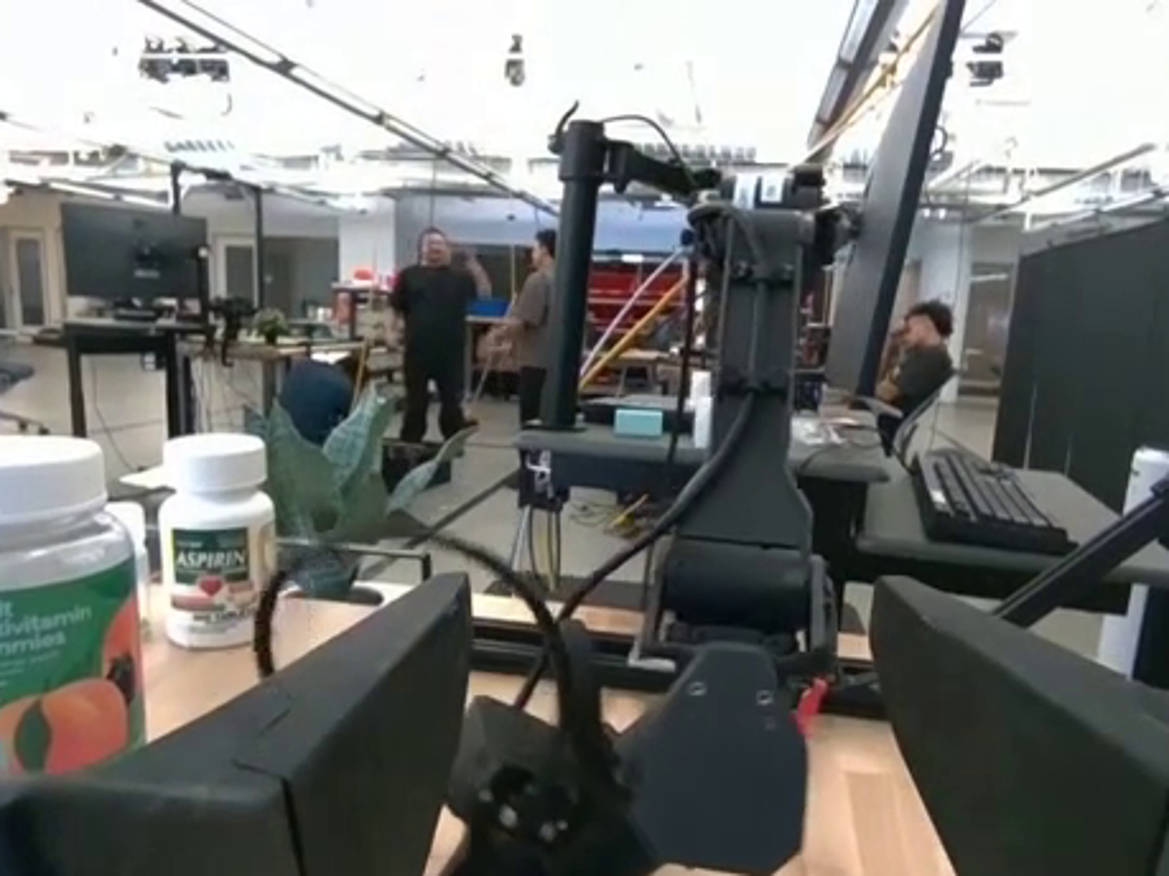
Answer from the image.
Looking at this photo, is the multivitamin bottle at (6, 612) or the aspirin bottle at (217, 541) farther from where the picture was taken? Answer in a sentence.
Of the multivitamin bottle at (6, 612) and the aspirin bottle at (217, 541), the more distant from the viewpoint is the aspirin bottle.
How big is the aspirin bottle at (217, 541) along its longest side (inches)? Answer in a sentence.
The physical length of the aspirin bottle at (217, 541) comes to roughly 3.9 in.
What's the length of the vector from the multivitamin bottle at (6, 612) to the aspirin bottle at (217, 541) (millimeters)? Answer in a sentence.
A straight line from the multivitamin bottle at (6, 612) to the aspirin bottle at (217, 541) would be 151 mm long.
